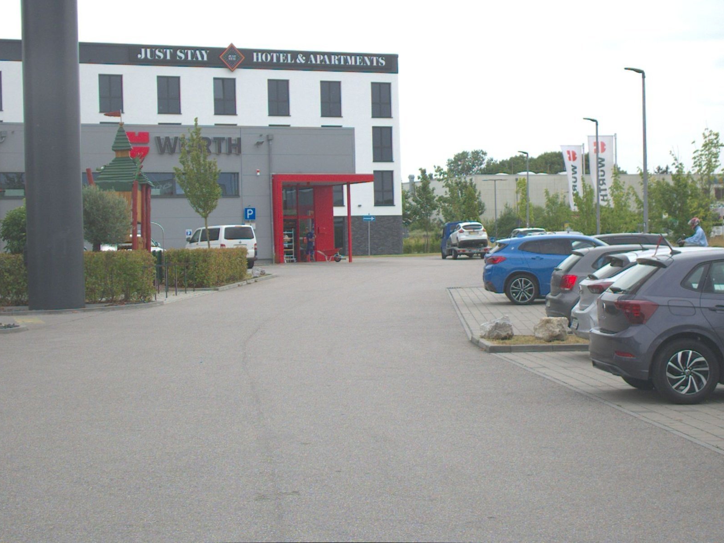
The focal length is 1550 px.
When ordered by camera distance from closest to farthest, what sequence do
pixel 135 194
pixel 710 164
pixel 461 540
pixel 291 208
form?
pixel 461 540, pixel 135 194, pixel 710 164, pixel 291 208

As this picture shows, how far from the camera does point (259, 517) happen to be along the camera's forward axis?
8.78 m

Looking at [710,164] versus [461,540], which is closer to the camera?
[461,540]

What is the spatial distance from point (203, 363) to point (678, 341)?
7660 mm

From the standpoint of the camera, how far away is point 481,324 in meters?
28.2

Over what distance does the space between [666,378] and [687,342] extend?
1.40 ft

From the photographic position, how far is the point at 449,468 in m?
10.9

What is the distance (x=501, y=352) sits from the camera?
2175cm

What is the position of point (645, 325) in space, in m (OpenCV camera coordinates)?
(2.68, 0.50, 14.69)

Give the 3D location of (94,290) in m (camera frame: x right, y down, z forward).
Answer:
(-5.77, 0.40, 33.38)

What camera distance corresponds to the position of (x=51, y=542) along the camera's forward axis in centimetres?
804

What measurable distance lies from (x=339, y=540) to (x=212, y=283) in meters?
36.2

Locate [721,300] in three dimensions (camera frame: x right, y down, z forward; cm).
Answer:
(338, 27, 1468)

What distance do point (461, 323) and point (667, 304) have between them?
13589 millimetres

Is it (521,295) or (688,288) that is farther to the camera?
(521,295)

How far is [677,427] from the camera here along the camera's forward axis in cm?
1313

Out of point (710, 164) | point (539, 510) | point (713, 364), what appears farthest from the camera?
point (710, 164)

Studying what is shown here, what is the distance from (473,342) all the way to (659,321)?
933 cm

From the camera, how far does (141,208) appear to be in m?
42.7

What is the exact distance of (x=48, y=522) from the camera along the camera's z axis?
28.4 feet

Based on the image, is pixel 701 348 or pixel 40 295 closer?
pixel 701 348

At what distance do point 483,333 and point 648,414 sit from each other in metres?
11.6

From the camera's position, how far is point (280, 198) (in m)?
76.0
